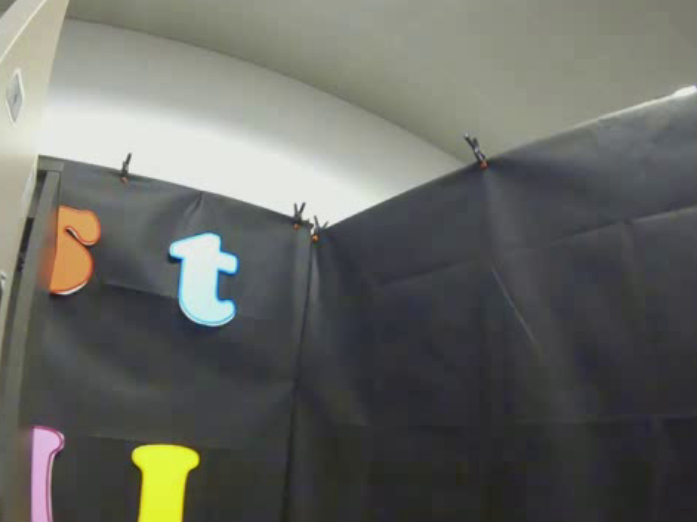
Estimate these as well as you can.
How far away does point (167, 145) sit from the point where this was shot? Depth: 137 centimeters.
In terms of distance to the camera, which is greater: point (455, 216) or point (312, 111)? It's point (312, 111).
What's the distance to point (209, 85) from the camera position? About 162 centimeters from the camera.
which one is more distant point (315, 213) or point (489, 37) Point (489, 37) is further.
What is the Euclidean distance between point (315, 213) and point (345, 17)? About 98 centimeters apart.
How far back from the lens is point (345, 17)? About 166 centimeters.
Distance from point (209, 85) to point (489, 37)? approx 115 centimeters
